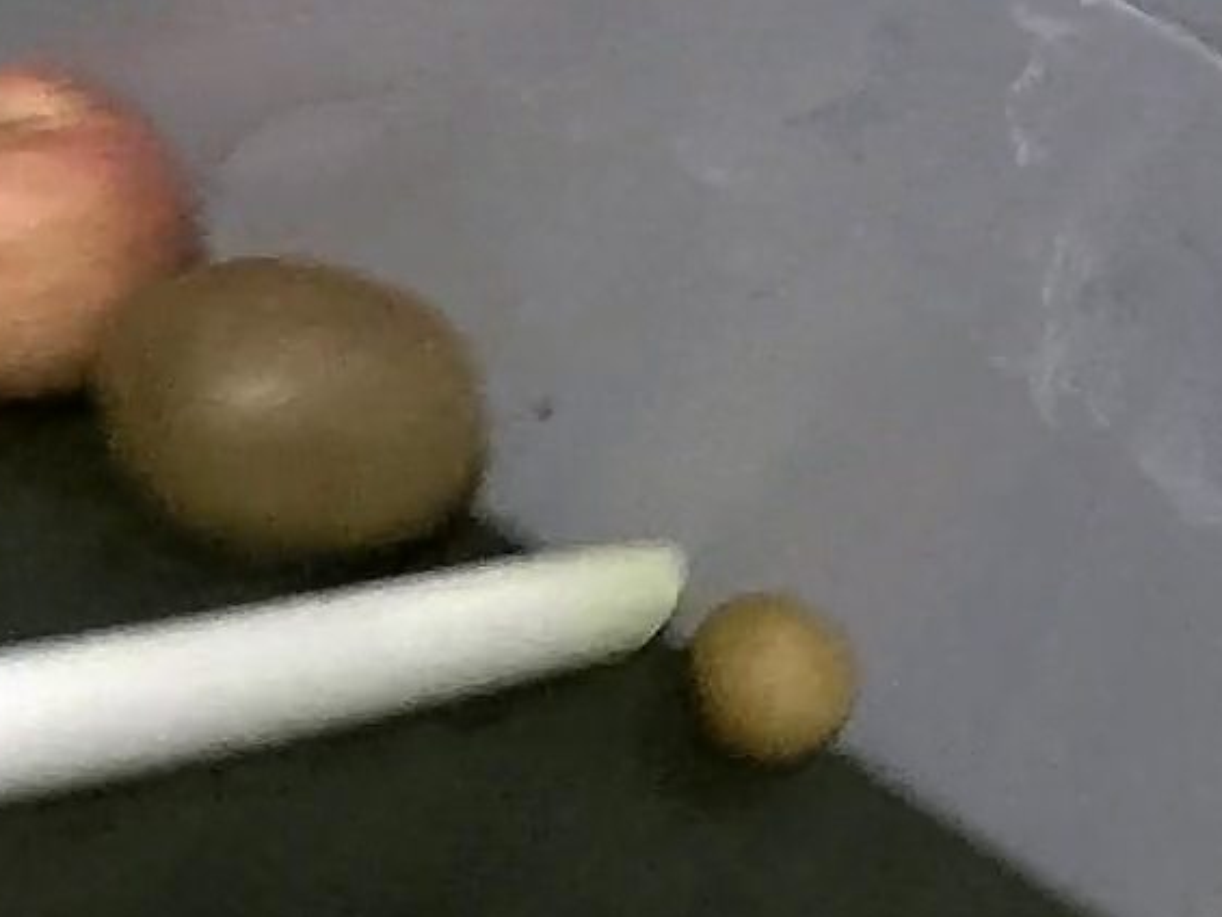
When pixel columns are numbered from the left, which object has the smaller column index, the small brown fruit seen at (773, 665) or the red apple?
the red apple
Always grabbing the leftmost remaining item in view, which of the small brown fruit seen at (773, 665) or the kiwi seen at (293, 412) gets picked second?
the small brown fruit
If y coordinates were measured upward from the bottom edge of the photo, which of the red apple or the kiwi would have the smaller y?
the kiwi
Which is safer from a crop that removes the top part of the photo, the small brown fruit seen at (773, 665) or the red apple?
the small brown fruit
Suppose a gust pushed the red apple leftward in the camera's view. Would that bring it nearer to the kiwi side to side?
no
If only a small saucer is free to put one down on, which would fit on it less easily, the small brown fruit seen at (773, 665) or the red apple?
the red apple
